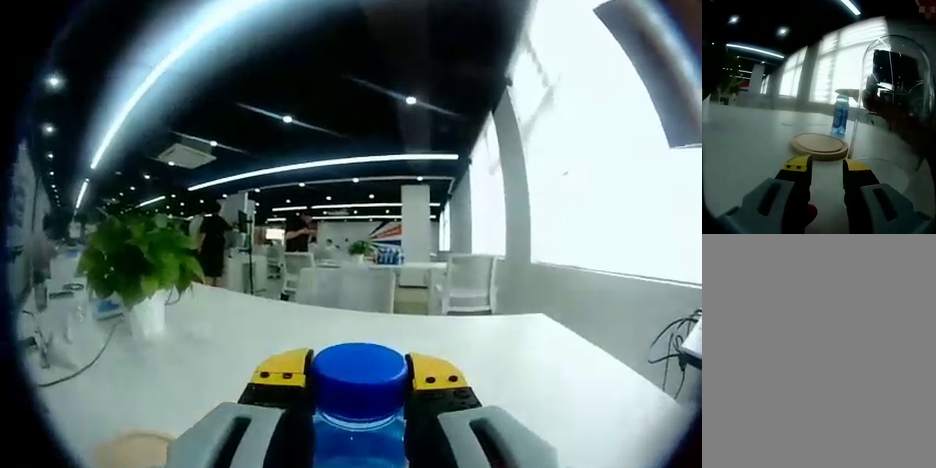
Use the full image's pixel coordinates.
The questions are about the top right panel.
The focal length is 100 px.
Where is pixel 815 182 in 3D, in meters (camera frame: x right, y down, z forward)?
(-0.008, 0.108, 0.146)

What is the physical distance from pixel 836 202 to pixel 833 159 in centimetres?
13.1

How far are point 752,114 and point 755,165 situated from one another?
627mm

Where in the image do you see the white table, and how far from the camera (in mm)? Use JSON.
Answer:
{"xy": [746, 146], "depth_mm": 210}

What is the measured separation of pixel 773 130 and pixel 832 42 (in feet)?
7.650

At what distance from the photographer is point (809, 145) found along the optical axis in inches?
10.67

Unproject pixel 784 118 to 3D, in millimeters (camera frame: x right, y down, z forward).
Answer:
(-259, 10, 746)

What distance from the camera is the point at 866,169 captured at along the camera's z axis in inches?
3.42

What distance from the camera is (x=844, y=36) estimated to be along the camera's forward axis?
164.4 centimetres

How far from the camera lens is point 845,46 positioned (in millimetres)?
1623

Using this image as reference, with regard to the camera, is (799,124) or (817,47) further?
(817,47)

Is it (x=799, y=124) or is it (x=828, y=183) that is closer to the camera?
(x=828, y=183)

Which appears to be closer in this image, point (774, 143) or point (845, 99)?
point (774, 143)

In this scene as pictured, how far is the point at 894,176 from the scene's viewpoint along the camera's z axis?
14.7 centimetres

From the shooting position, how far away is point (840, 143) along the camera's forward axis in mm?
317

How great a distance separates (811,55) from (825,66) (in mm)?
814

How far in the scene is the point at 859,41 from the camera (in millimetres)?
1394

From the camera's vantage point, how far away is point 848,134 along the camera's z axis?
52.1 cm
